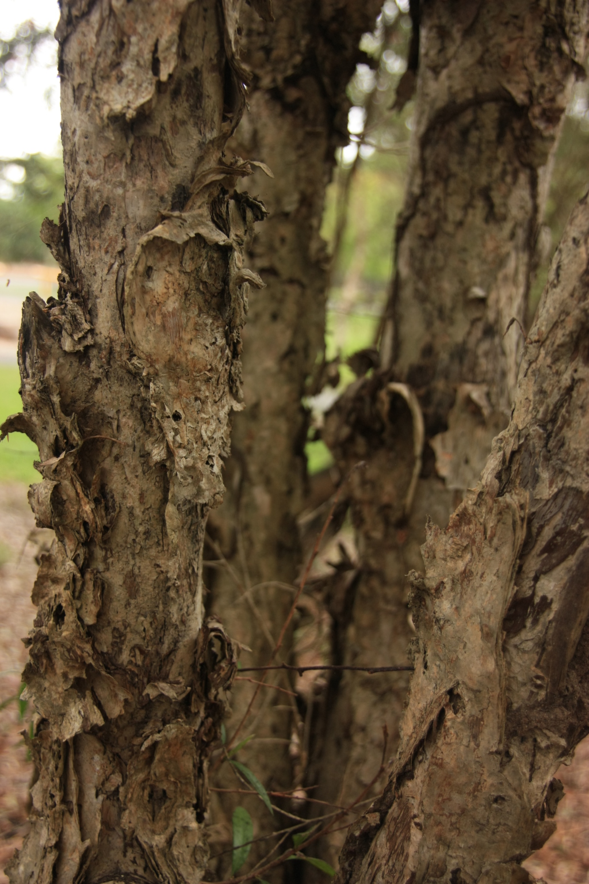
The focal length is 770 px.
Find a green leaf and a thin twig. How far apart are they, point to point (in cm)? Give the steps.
Green leaf: pixel (241, 838), depth ≈ 47.7 cm
Thin twig: pixel (296, 598), depth ≈ 46.4 cm
Gap in the image plane ≈ 15.4 cm
Depth gap = 47.7 − 46.4 = 1.3 cm
Straight-line distance = √(gap in the image plane² + depth gap²) = √(15.4² + 1.3²) = 15.5 cm
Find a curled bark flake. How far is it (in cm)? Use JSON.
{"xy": [466, 437], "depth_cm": 56.3}
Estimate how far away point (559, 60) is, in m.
0.53
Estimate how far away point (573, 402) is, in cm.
33.4
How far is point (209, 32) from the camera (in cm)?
34.5
